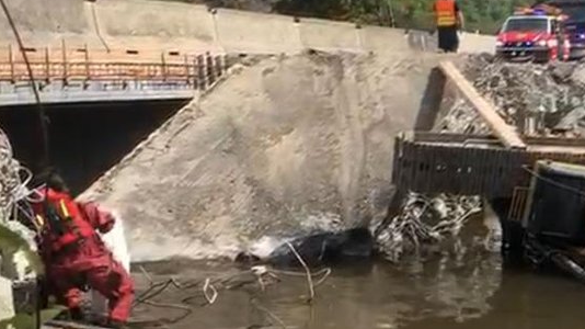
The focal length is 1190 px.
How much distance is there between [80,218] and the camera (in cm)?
921

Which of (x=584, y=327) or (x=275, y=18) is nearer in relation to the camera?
(x=584, y=327)

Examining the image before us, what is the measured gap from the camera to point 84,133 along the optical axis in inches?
715

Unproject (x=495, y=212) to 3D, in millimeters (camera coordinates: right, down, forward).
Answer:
(2867, 672, 16678)

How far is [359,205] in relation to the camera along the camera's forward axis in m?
17.4

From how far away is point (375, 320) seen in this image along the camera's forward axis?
1311cm

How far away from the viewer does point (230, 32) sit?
2461 centimetres

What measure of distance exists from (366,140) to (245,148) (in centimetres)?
226

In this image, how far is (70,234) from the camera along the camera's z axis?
8923mm

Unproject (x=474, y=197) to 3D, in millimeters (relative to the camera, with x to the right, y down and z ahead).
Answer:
(2756, 504, 17872)

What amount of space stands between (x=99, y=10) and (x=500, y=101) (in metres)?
7.74

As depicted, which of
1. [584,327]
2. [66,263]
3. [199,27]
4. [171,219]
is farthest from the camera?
[199,27]

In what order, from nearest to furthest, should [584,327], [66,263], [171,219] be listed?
1. [66,263]
2. [584,327]
3. [171,219]

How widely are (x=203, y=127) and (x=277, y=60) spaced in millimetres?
1883

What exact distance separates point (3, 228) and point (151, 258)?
12.3 meters

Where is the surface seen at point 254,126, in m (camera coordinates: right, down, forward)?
(-0.53, -0.53, 16.75)

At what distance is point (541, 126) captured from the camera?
22.6m

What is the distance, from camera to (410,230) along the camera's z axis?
17.6 meters

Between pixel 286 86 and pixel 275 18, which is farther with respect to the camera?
pixel 275 18

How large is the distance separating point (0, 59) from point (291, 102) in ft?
15.5

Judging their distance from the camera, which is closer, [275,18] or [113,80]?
[113,80]

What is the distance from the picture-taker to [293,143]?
17.0m

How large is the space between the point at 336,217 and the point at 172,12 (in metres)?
7.66
